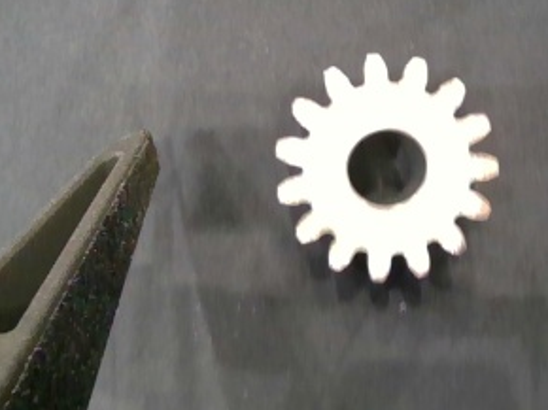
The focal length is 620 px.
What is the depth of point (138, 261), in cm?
14.1
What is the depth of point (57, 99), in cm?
13.8
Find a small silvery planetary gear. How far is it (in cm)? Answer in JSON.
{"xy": [384, 157], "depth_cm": 14.0}
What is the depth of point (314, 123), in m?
0.116
